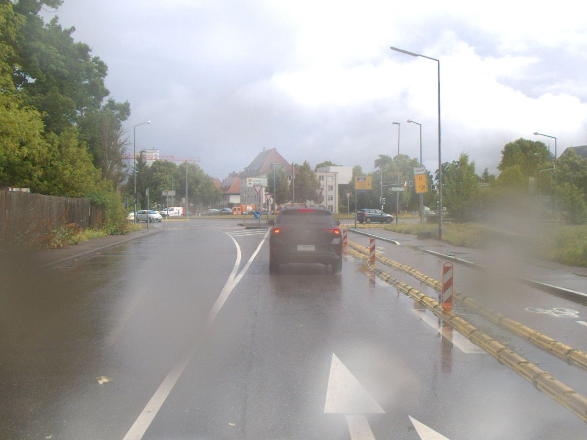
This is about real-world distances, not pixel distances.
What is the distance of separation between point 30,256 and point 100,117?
1222 inches

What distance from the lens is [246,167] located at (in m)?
55.7

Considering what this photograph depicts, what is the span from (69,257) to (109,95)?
1349 inches

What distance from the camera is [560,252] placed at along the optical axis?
18135mm

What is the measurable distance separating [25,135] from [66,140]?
89.3ft

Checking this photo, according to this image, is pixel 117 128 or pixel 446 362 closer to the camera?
pixel 446 362

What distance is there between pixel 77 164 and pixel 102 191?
2.98 metres

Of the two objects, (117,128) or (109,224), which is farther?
(117,128)

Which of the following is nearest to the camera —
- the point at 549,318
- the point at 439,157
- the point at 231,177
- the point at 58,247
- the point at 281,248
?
the point at 549,318

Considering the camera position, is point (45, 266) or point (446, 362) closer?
point (446, 362)

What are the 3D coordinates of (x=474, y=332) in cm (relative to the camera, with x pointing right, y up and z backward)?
(215, -127, -759)

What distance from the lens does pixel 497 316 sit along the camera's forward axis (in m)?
9.12

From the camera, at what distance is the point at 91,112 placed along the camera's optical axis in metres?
50.2

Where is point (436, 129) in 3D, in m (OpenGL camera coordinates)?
(7.25, 4.39, -32.33)

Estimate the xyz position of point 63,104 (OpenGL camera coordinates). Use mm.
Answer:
(-15068, 7182, -42101)

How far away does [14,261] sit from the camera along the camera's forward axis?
63.1ft

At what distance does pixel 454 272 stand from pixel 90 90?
4768 centimetres

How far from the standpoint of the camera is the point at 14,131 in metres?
13.4

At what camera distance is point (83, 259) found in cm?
2155

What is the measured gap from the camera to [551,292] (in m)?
12.1

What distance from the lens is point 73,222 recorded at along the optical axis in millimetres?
30962

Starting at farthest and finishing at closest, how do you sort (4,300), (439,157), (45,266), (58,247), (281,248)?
(439,157)
(58,247)
(4,300)
(45,266)
(281,248)

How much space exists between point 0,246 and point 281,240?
11121 millimetres
